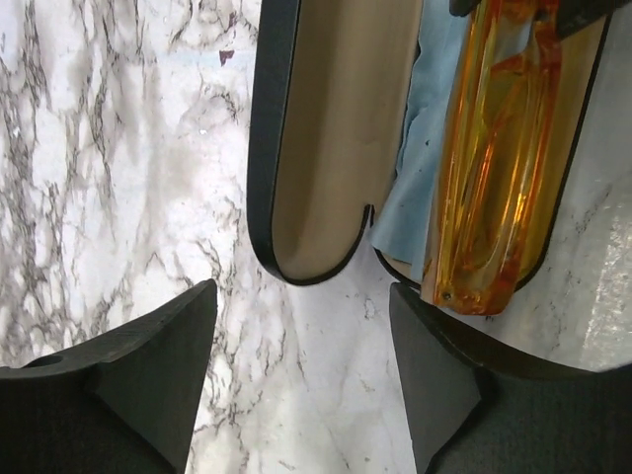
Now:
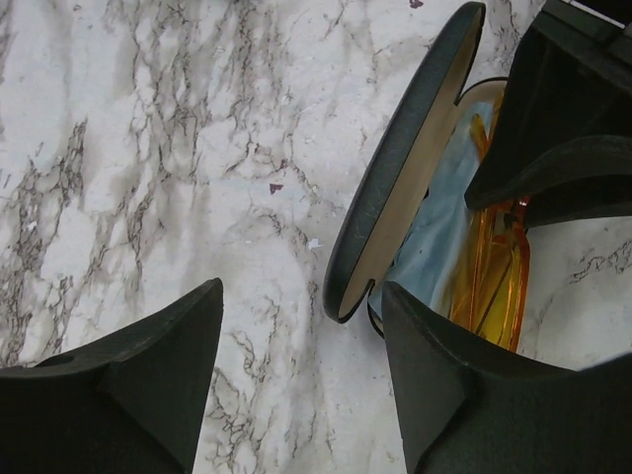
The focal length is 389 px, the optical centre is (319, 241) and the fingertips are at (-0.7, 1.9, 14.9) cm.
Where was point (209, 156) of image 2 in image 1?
[153, 23]
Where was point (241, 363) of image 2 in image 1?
[209, 274]
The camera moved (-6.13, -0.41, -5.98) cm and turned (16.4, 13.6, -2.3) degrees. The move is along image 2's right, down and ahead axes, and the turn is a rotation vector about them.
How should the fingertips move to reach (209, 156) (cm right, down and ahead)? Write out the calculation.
In image 1: (153, 23)
Lens distortion: small
Corrected for the turn = (153, 23) rotated by (-16.4, -13.6, 2.3) degrees = (65, 126)
Parallax in x = 65 - 209 = -144 px
Pixels from centre = 65 - 319 = -254 px
Depth = (focal length * move right - pixels from centre * move ahead) / parallax = (389 * (-6.13) - (-254) * (-5.98)) / (-144) = (-2384.57 - 1518.92) / (-144) = -3903.49 / (-144) = 27.1 cm
Right of the camera = (x - centre x) * depth / focal length = (209 - 319) * 27.1 / 389 = -7.7 cm
Down from the camera = (y - centre y) * depth / focal length = (156 - 241) * 27.1 / 389 = -5.9 cm
From the fingertips = (right, down, depth) - fingertips = (-7.7, -5.9, 27.1) - (-0.7, 1.9, 14.9) = (-7.0, -7.8, 12.2) cm
Would the fingertips close on that exact spot? no
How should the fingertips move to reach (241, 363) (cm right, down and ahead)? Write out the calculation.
In image 1: (209, 274)
Lens distortion: small
Corrected for the turn = (209, 274) rotated by (-16.4, -13.6, 2.3) degrees = (83, 396)
Parallax in x = 83 - 241 = -158 px
Pixels from centre = 83 - 319 = -236 px
Depth = (focal length * move right - pixels from centre * move ahead) / parallax = (389 * (-6.13) - (-236) * (-5.98)) / (-158) = (-2384.57 - 1411.28) / (-158) = -3795.85 / (-158) = 24.0 cm
Right of the camera = (x - centre x) * depth / focal length = (241 - 319) * 24.0 / 389 = -4.8 cm
Down from the camera = (y - centre y) * depth / focal length = (363 - 241) * 24.0 / 389 = 7.5 cm
From the fingertips = (right, down, depth) - fingertips = (-4.8, 7.5, 24.0) - (-0.7, 1.9, 14.9) = (-4.1, 5.6, 9.1) cm
Would the fingertips close on that exact spot? no
